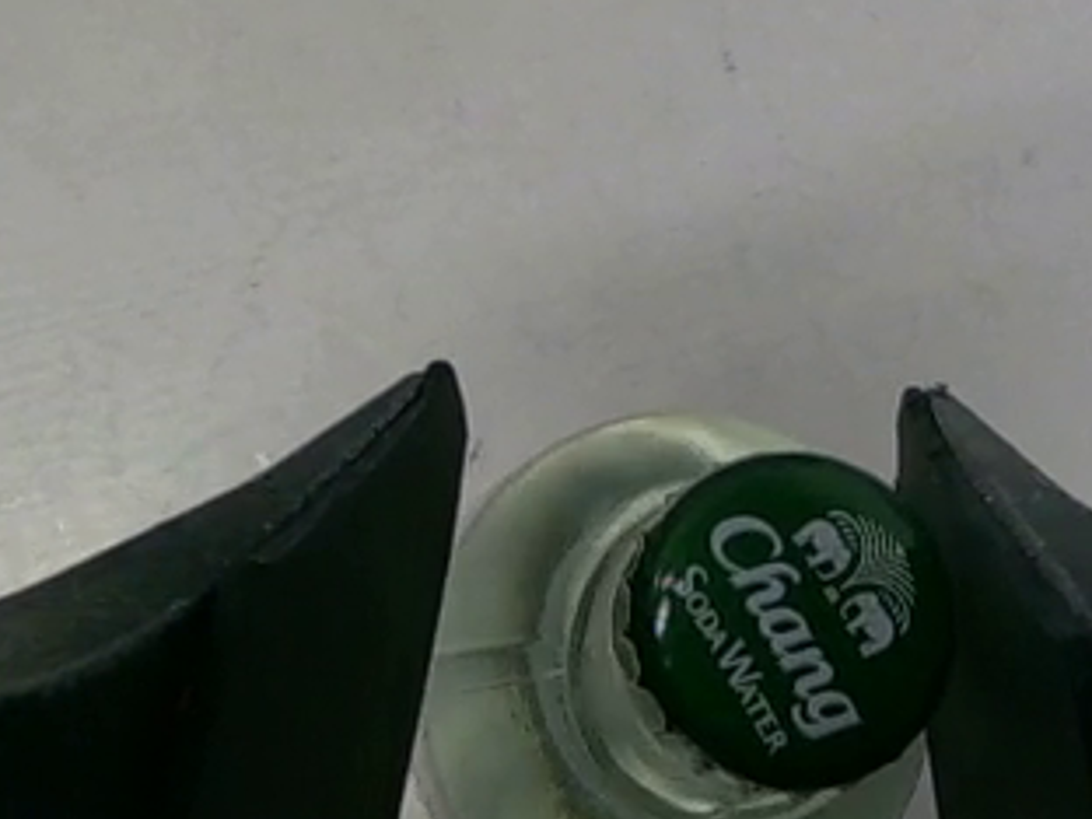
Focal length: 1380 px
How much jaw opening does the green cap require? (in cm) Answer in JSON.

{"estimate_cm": 3}

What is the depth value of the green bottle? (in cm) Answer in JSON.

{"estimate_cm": 11}

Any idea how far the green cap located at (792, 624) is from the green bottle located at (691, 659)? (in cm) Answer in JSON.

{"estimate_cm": 1}

